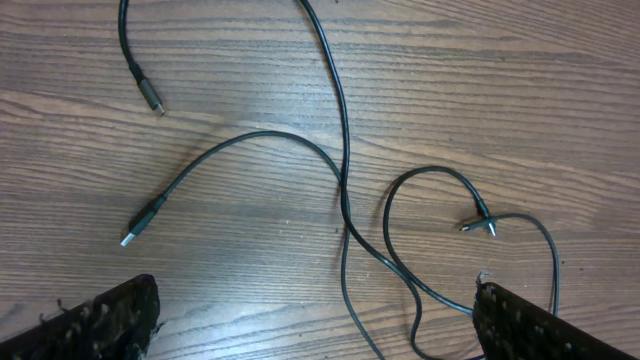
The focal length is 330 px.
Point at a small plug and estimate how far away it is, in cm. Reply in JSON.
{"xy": [143, 218], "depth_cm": 25.4}
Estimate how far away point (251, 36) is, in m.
0.27
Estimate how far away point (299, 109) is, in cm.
28.2
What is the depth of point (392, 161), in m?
0.31
